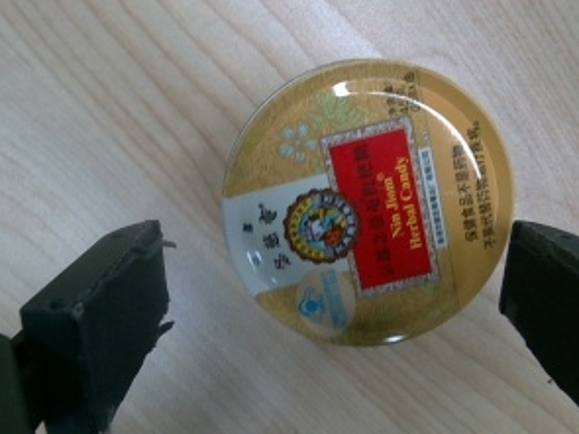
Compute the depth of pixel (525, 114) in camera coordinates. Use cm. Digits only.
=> 11.7
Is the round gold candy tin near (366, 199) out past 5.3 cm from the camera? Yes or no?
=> Yes
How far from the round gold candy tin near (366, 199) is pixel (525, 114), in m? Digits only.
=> 0.057
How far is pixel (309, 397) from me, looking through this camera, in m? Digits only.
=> 0.137
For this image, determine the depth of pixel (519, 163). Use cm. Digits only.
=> 12.1
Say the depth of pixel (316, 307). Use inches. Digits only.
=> 4.1
